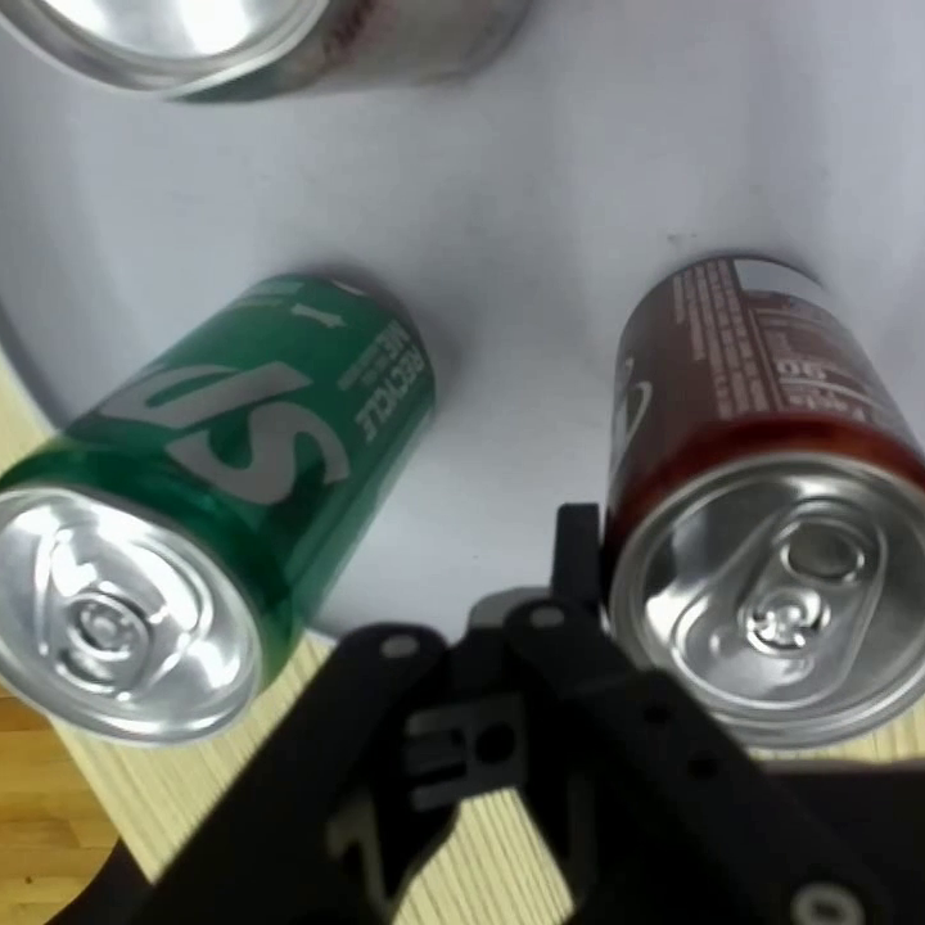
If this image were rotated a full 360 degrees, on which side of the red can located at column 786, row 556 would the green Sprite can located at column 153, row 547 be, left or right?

Left.

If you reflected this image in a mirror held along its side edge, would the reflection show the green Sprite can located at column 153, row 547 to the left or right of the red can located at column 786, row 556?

Right.

